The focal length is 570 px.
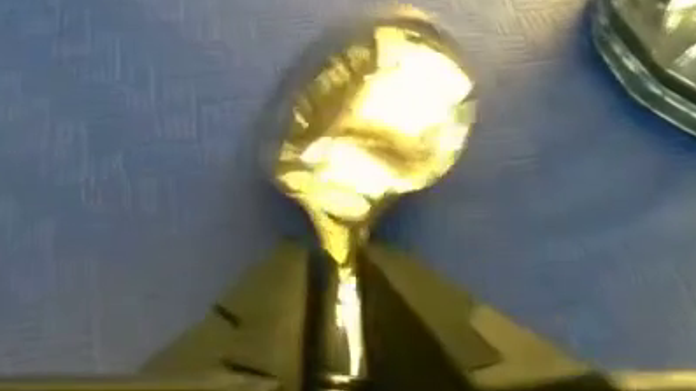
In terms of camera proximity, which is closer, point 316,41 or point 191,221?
point 191,221

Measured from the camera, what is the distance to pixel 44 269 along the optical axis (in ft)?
0.357

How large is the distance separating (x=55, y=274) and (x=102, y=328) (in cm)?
1.5

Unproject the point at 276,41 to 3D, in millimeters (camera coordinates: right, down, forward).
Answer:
(-18, -38, 137)

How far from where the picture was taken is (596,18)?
13.8 centimetres

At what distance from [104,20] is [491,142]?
0.325 feet

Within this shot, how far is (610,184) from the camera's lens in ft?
0.420

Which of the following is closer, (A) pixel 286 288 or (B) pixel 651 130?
(A) pixel 286 288

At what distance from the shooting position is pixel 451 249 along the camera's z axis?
0.389 feet

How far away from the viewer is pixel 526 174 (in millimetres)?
127

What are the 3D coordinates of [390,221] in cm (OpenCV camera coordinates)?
(0.8, 0.5, 12.0)

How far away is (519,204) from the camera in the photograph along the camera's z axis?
124 mm

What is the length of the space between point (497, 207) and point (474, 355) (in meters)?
0.062

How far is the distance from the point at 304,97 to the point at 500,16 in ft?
0.207

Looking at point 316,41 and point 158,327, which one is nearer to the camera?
point 158,327

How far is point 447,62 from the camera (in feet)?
0.379

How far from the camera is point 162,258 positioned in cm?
11.2
